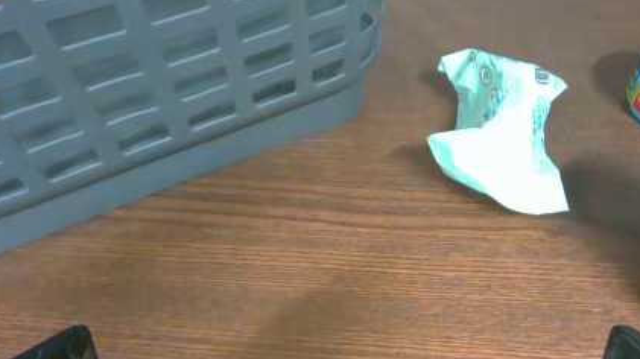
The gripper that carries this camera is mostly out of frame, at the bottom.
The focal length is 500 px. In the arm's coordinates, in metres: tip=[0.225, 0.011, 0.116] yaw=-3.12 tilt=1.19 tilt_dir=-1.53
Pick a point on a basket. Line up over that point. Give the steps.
Basket: pixel (122, 40)
Spot straight below the gripper: below the image
Error right in the image ≈ -0.100 m
Error up in the image ≈ 0.145 m
Image right, in the arm's axes = (cos(yaw), sin(yaw)) = (cos(-3.12), sin(-3.12)) = (-1.000, -0.022)
Image up, in the arm's axes = (-sin(yaw), cos(yaw)) = (0.022, -1.000)
Move = error right · image right + error up · image up = -0.100 · (-1.000, -0.022) + 0.145 · (0.022, -1.000) = (0.103, -0.143) m
New position = tip + move = (0.225, 0.011) + (0.103, -0.143) = (0.328, -0.132) m
Distance to move = √(0.103² + (-0.143)²) = 0.176 m
Lined up to begin with (within 0.02 m)? 0.176 ≥ 0.02, so no
